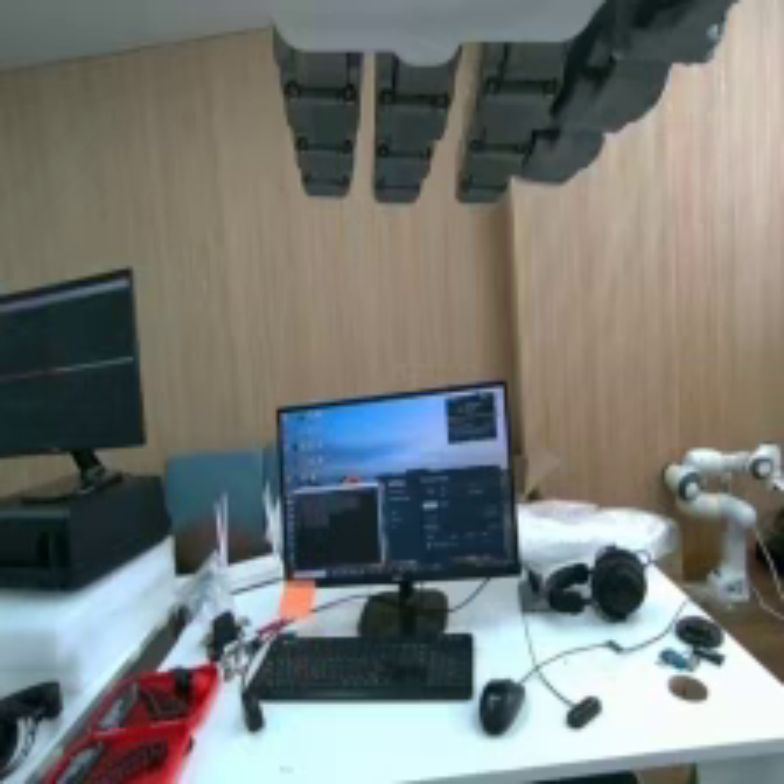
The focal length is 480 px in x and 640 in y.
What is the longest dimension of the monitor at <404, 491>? 537 mm
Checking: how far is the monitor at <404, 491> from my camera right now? 1098 mm
